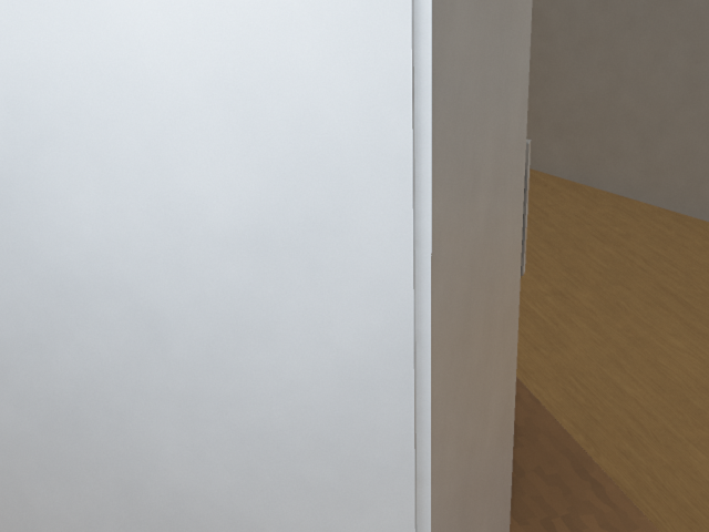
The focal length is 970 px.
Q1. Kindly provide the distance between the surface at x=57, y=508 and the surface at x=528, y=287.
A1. 2349 mm

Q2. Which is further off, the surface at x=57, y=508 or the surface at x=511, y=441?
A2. the surface at x=511, y=441

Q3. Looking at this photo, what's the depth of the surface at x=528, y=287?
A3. 2821 mm

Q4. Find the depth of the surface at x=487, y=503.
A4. 705 mm

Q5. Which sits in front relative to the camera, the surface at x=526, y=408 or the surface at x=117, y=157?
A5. the surface at x=117, y=157

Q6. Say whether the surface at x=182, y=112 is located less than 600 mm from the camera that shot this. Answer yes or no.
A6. yes

